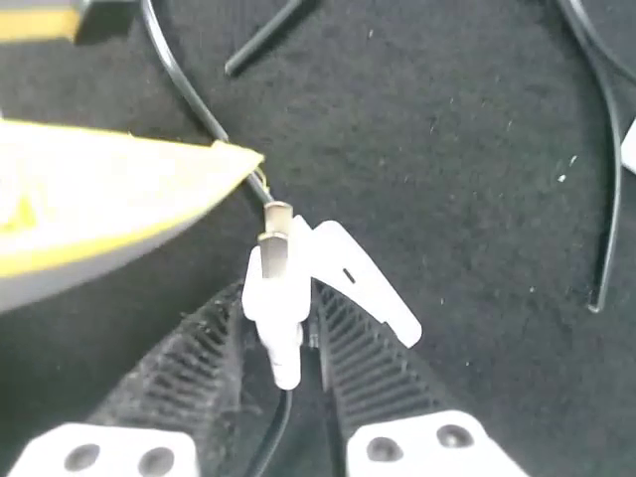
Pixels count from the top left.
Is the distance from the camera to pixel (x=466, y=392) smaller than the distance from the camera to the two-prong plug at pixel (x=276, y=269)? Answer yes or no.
no
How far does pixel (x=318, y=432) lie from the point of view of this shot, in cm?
roughly 16.4 cm
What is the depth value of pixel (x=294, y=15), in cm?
roughly 16.0 cm
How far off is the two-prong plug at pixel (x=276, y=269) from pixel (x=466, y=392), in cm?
roughly 10.7 cm
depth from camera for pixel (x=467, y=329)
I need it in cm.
roughly 17.0 cm
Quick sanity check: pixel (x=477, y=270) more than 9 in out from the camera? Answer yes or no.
no
